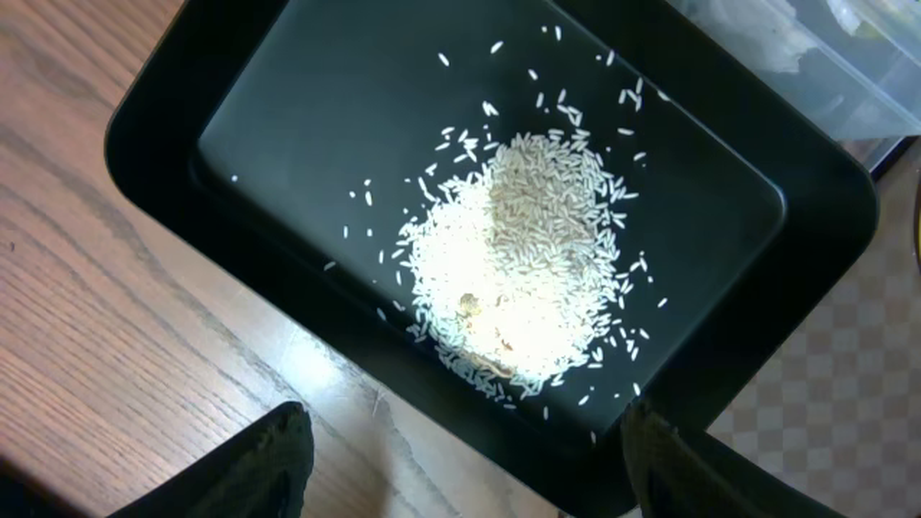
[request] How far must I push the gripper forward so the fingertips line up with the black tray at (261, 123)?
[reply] 155 millimeters.
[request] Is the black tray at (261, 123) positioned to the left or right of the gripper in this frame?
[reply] Left.
